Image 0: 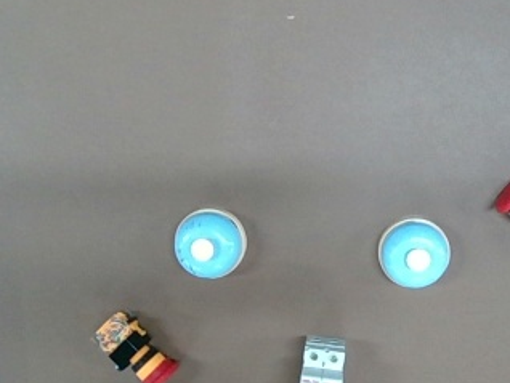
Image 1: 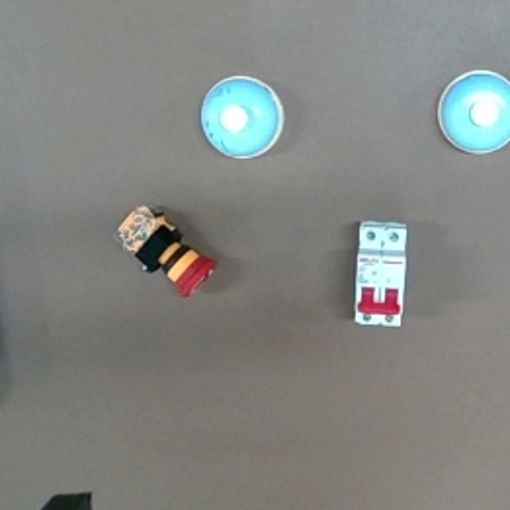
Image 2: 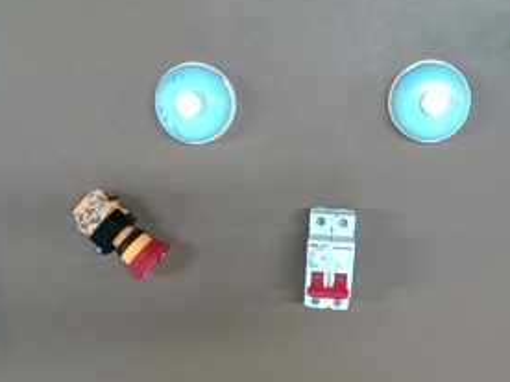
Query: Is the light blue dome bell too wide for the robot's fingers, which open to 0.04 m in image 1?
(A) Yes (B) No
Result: (A) Yes
